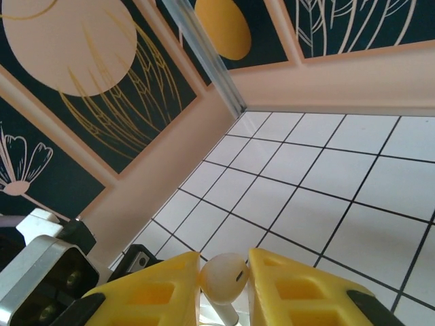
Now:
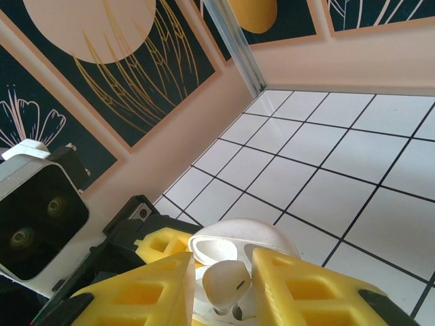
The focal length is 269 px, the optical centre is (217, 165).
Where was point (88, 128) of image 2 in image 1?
[75, 158]
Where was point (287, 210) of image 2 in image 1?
[270, 229]
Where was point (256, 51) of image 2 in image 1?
[235, 76]
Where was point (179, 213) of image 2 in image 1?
[169, 237]
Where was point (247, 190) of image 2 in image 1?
[232, 211]
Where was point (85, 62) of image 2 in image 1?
[71, 95]
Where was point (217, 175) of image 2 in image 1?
[203, 197]
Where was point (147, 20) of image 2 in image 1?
[129, 53]
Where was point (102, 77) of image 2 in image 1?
[88, 108]
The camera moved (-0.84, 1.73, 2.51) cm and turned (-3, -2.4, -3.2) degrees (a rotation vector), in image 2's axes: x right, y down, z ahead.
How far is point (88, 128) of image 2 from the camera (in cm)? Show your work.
In image 1: (75, 158)
Lens distortion: small
Corrected for the turn = (75, 158) rotated by (3, 2.4, 3.2) degrees = (90, 137)
Disparity in y = 137 − 128 = 9 px, too small to triangulate
Estimated depth ≈ 59.2 cm
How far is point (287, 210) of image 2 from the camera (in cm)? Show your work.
In image 1: (270, 229)
Lens distortion: small
Corrected for the turn = (270, 229) rotated by (3, 2.4, 3.2) degrees = (278, 218)
Disparity in x = 278 − 287 = -9 px, too small to triangulate
Estimated depth ≈ 43.3 cm
